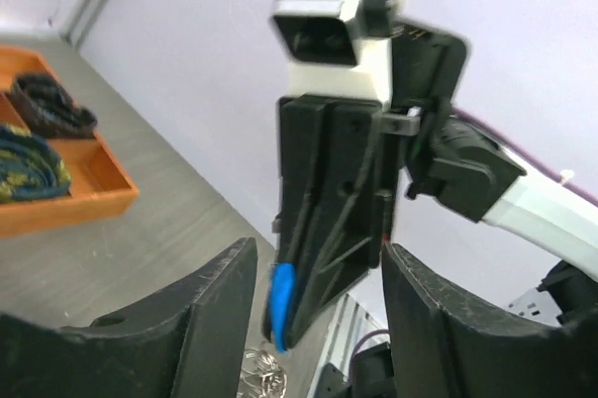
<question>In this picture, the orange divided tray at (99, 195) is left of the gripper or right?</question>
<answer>Left</answer>
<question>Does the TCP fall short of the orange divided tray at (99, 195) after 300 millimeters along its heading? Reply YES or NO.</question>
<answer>NO</answer>
